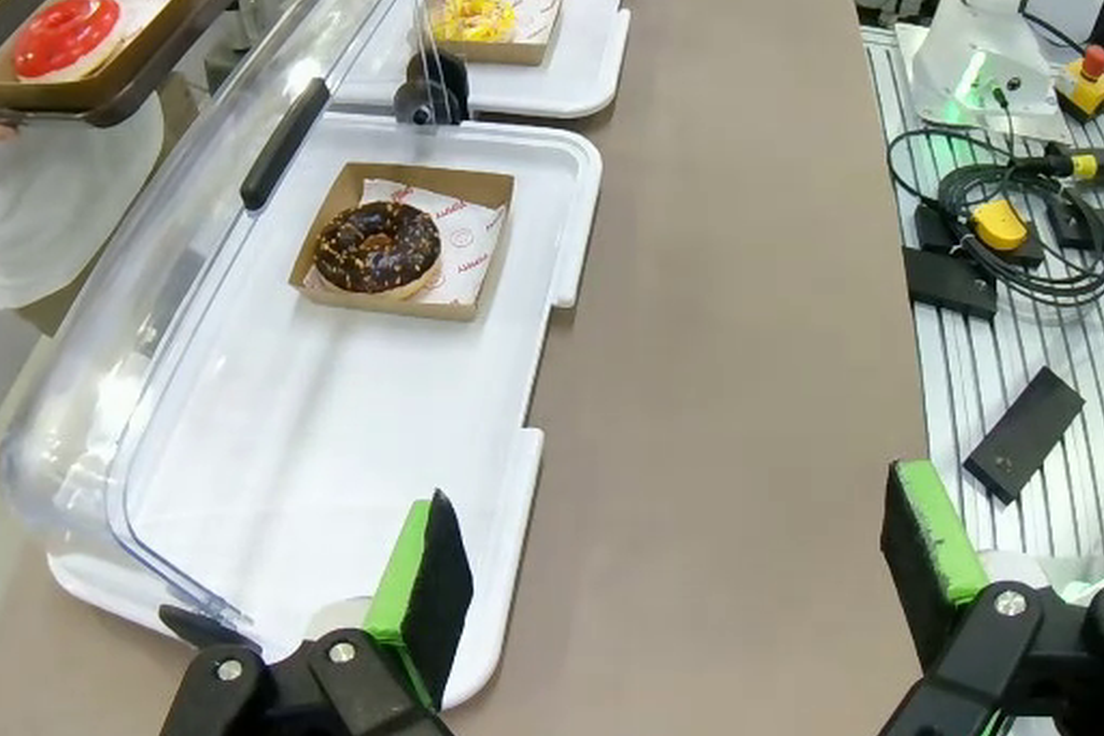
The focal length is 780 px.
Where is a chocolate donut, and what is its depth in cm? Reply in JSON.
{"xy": [377, 248], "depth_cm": 54.9}
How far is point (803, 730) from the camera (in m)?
0.369
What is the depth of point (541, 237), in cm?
59.0
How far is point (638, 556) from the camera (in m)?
0.439
